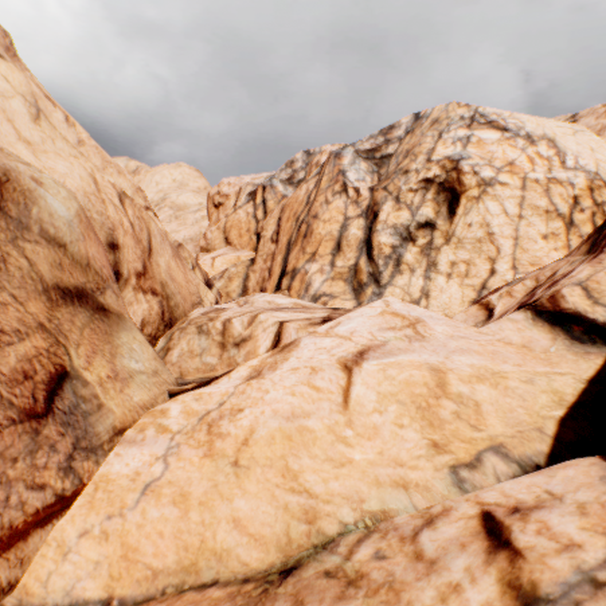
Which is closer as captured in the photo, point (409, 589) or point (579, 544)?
point (579, 544)

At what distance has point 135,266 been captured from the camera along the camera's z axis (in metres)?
11.4

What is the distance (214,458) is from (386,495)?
8.35 ft

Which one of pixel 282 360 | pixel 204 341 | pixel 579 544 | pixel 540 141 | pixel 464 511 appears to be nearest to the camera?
pixel 579 544

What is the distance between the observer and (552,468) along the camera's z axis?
437cm

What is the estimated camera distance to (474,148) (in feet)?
61.3

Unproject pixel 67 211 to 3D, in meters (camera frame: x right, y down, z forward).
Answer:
(-4.15, -1.58, 8.18)

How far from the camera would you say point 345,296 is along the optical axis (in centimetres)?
1949

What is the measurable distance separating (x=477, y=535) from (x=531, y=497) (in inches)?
28.1

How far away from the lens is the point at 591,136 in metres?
19.7

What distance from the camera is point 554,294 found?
705 centimetres

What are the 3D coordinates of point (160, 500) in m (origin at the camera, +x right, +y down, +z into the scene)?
(-1.95, 2.75, 5.90)

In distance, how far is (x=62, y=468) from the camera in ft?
20.0

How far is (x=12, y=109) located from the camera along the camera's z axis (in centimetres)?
1122

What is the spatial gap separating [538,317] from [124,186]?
507 inches

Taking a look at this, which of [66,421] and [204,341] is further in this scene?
[204,341]

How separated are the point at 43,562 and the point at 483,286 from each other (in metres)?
16.0

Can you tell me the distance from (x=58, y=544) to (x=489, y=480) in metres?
5.87

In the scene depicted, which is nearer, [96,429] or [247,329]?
[96,429]

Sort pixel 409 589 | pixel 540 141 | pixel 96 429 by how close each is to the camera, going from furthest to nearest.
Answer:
1. pixel 540 141
2. pixel 96 429
3. pixel 409 589

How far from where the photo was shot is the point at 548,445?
18.2ft

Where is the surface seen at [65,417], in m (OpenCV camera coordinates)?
(-3.36, 1.65, 6.29)

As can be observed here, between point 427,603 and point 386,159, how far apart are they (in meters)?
23.3
